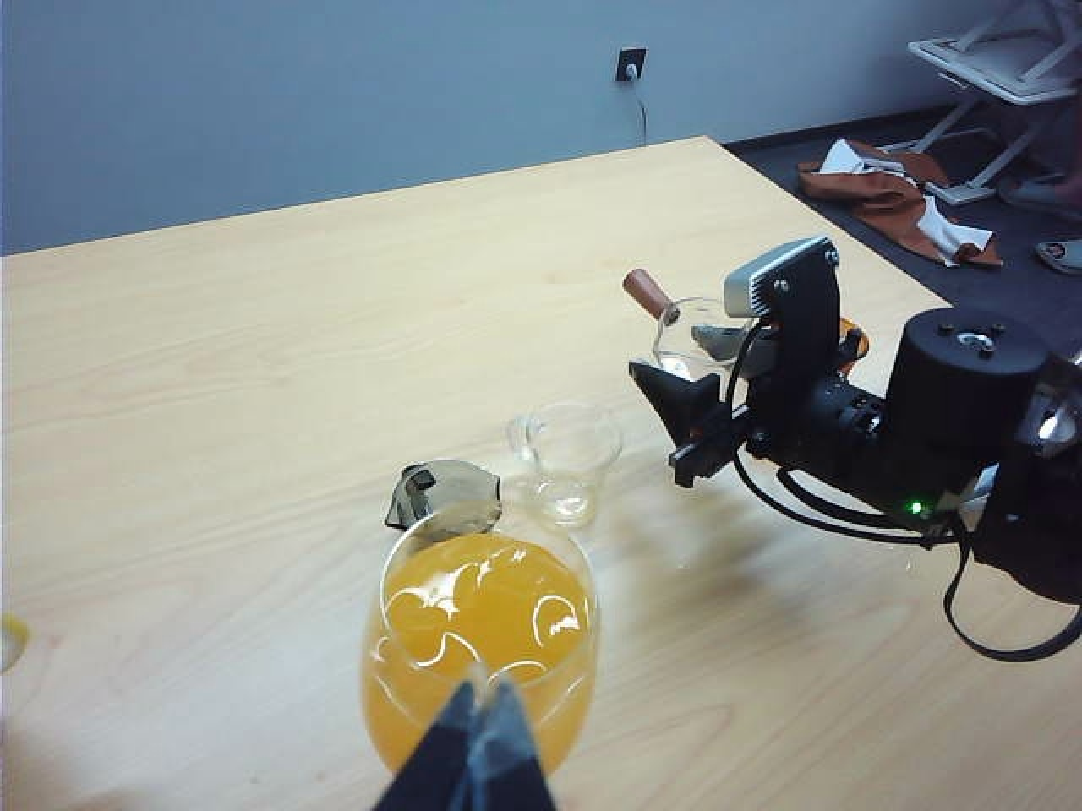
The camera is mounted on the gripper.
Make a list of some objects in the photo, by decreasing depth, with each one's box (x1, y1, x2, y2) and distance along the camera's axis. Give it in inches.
- gray shoe: [997, 179, 1082, 221], 113.7 in
- brown cloth: [798, 140, 1003, 267], 106.0 in
- white folding stool: [883, 0, 1082, 204], 104.4 in
- black power outlet: [615, 47, 648, 81], 89.4 in
- clear glass cup: [507, 402, 622, 527], 21.5 in
- brown wooden handle: [622, 269, 673, 319], 20.5 in
- clear glass cup: [653, 297, 751, 380], 18.5 in
- yellow round object: [2, 613, 29, 672], 11.8 in
- clear glass cup: [362, 502, 600, 774], 8.5 in

